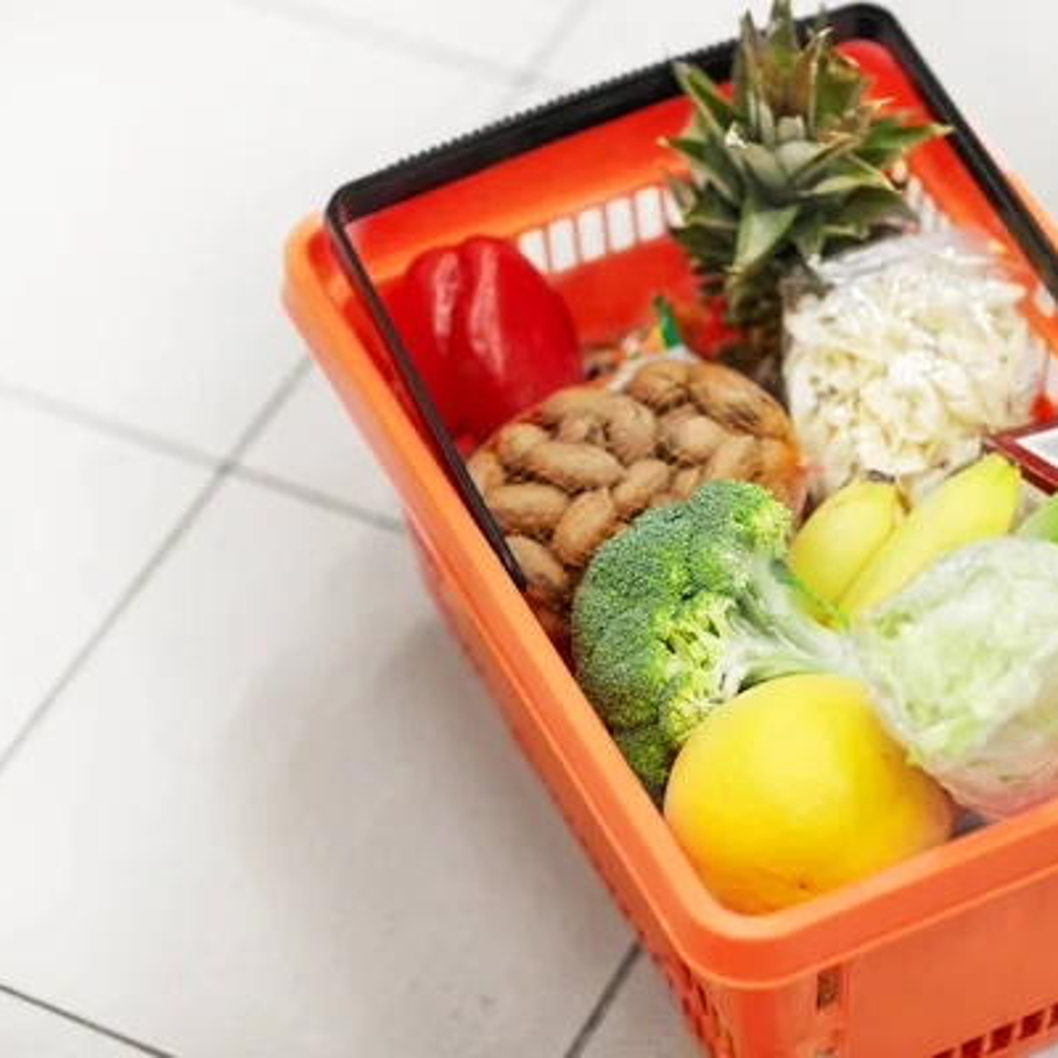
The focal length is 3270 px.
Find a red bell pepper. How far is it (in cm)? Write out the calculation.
Pixel: (485, 334)
Edge pixels: (437, 247), (525, 408)
Apparent size = sqrt((525 - 437)^2 + (408 - 247)^2) = 183 px
True size: about 9.0 cm
Distance = focal length * true size / apparent size = 3270 * 9.0 / 183 = 160.8 cm
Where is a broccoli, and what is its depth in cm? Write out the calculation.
Pixel: (691, 620)
Edge pixels: (614, 739), (773, 498)
Apparent size = sqrt((773 - 614)^2 + (739 - 498)^2) = 289 px
True size: about 12.6 cm
Distance = focal length * true size / apparent size = 3270 * 12.6 / 289 = 142.6 cm
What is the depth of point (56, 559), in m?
1.784
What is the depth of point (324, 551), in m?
1.781
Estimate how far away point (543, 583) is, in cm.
149.0
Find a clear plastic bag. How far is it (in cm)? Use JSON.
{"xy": [1035, 675], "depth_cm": 128.9}
